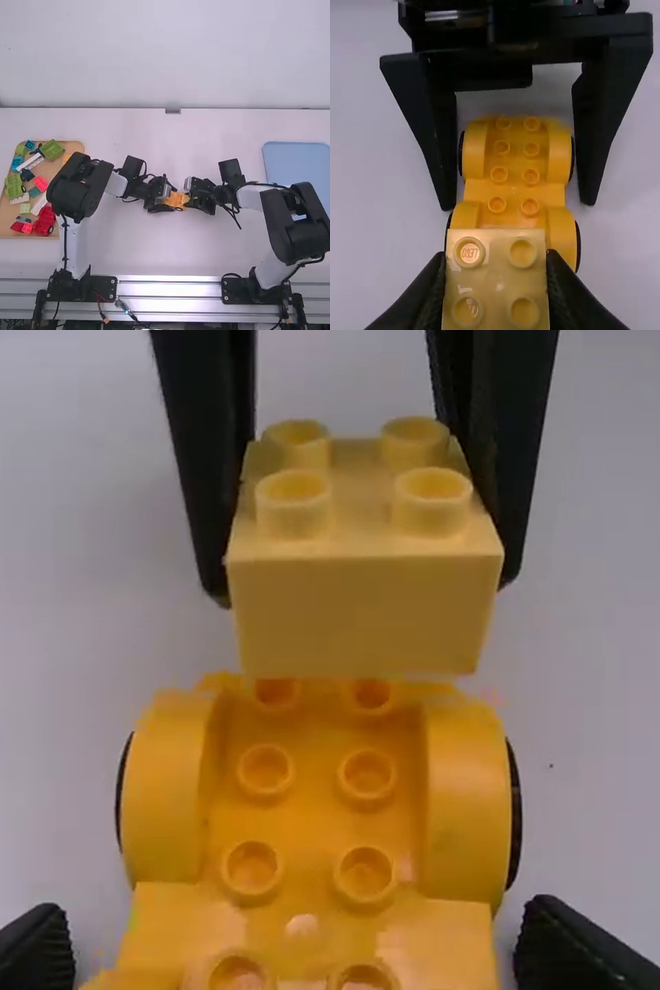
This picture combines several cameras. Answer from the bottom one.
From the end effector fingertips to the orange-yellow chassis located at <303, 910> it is 0.4 in.
